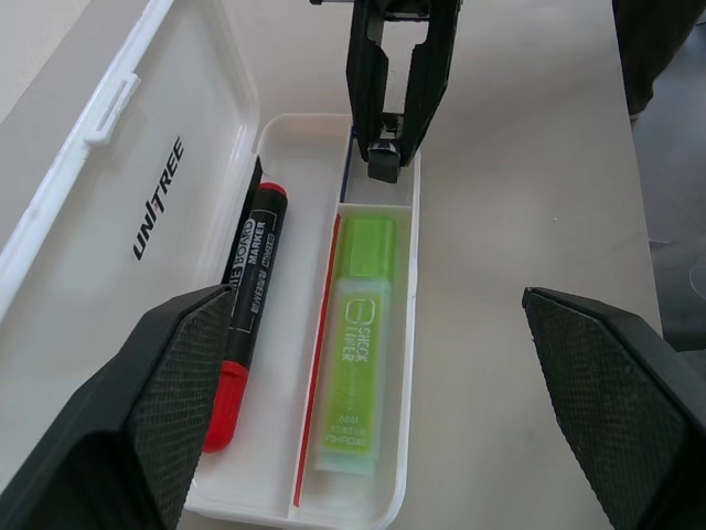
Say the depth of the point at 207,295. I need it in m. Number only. 0.089
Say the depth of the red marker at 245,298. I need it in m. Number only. 0.180
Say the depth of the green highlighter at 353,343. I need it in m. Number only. 0.176
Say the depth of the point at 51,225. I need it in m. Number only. 0.102
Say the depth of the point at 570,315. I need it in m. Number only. 0.083
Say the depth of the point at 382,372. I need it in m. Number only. 0.174
